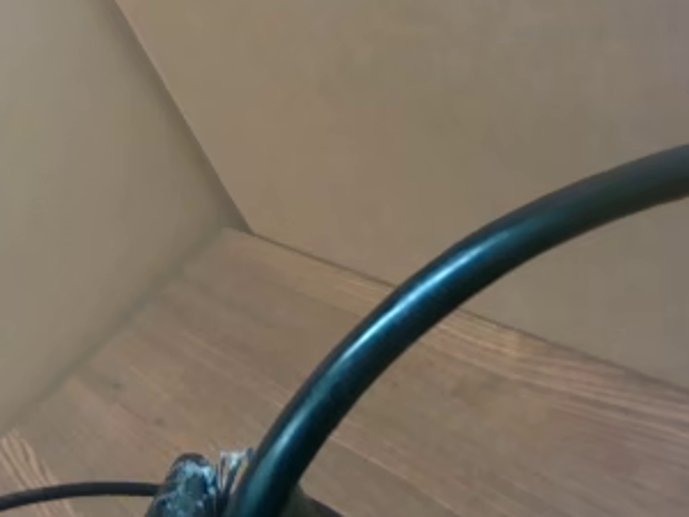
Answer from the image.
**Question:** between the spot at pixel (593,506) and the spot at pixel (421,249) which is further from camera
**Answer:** the spot at pixel (421,249)

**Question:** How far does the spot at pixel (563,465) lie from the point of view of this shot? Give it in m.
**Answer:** around 0.564 meters

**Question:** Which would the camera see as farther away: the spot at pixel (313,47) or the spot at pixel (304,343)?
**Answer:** the spot at pixel (304,343)

